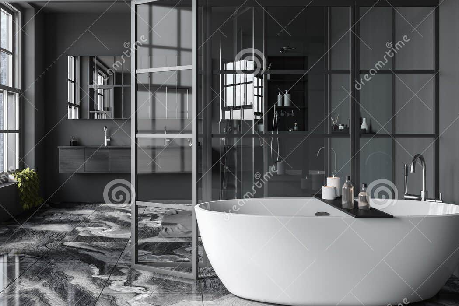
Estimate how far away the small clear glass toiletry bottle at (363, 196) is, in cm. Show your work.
Edge pixels: (362, 183), (366, 209)
Physical size ≈ 16.4 cm
Size in the image = √((366 - 362)² + (209 - 183)²) = 26 px
Focal length ≈ 530 px
Depth = focal length · physical size / size in the image = 530 · 16.4 / 26 = 334.3 cm
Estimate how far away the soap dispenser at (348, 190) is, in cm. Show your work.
Edge pixels: (347, 176), (347, 208)
Physical size ≈ 21.5 cm
Size in the image = 208 - 176 = 32 px
Depth = focal length · physical size / size in the image = 530 · 21.5 / 32 = 356.1 cm
